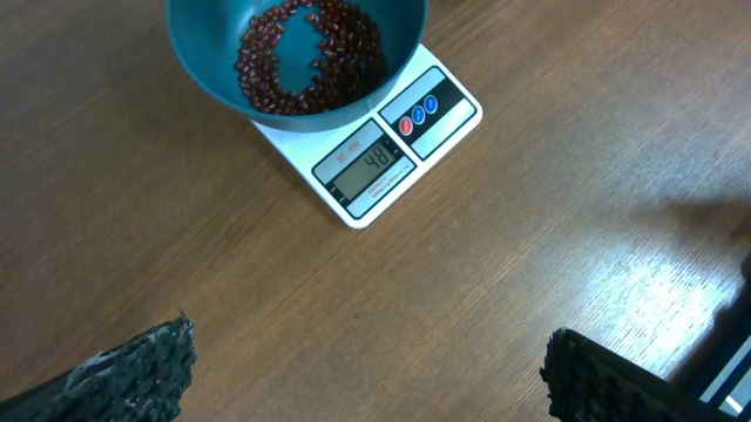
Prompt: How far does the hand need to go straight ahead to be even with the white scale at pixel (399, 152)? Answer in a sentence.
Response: Along the tool axis, the white scale at pixel (399, 152) sits beyond the tool tip by 233 mm.

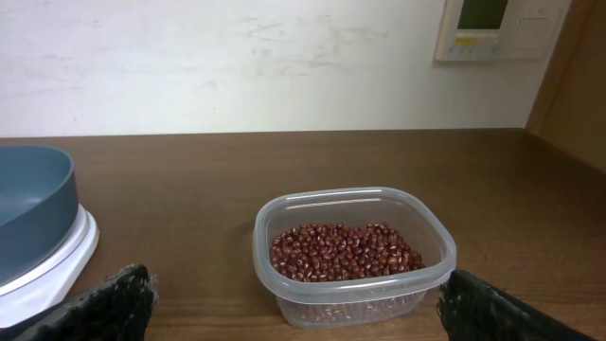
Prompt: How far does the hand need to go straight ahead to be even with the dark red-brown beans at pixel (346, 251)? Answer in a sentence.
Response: Along the tool axis, the dark red-brown beans at pixel (346, 251) sits beyond the tool tip by 153 mm.

